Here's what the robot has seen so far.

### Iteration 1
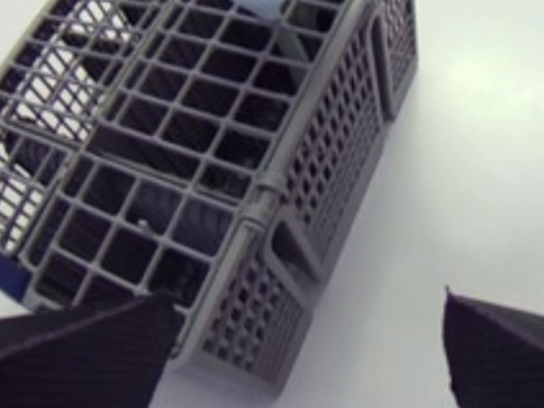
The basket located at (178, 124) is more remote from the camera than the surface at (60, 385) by 13.4cm.
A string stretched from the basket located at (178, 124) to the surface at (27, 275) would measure 7.5cm.
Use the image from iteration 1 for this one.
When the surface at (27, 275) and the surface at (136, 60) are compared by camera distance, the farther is the surface at (136, 60).

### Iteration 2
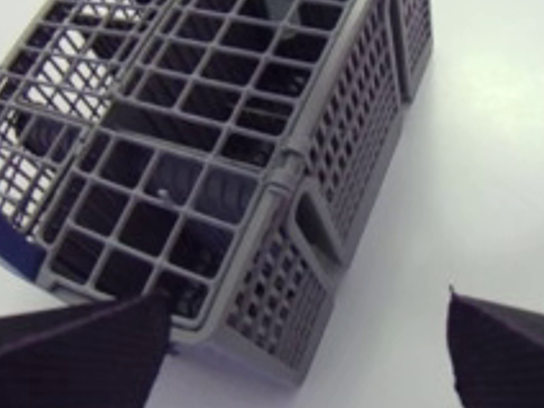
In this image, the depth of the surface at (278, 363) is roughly 22.1cm.

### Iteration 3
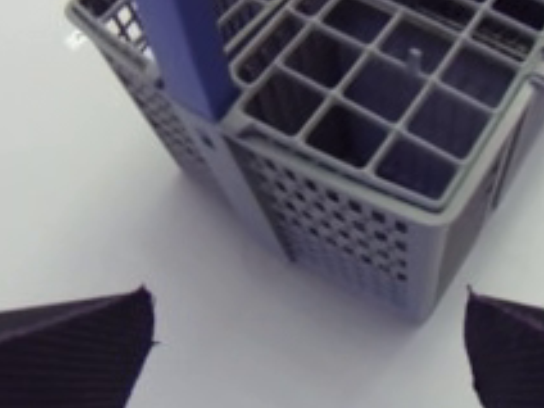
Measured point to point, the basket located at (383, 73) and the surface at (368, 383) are 13.6cm apart.
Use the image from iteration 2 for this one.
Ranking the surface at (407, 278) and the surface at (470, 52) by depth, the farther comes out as the surface at (470, 52).
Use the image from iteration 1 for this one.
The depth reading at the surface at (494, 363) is 8.3cm.
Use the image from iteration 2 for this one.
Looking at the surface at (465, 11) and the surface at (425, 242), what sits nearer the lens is the surface at (425, 242).
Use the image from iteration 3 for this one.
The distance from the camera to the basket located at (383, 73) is 15.0cm.
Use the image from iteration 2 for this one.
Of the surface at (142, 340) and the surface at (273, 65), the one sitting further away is the surface at (273, 65).
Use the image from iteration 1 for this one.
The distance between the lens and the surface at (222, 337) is 18.9cm.
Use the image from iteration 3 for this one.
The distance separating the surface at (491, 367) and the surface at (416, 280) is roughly 8.0cm.
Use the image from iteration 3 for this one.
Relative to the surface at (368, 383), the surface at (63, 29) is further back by 12.8cm.
